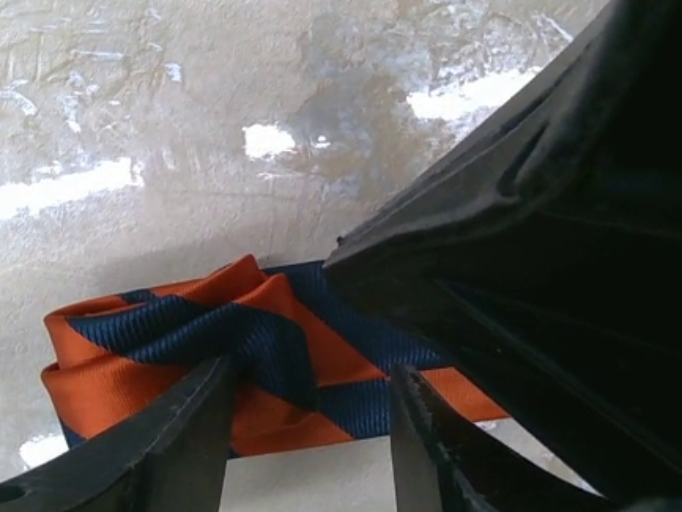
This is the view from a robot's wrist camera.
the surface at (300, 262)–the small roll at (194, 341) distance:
44 mm
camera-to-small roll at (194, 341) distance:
142 mm
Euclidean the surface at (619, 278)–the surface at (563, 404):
38 mm
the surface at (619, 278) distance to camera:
70 mm
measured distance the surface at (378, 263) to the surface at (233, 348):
55 mm
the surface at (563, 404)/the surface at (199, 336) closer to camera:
the surface at (563, 404)
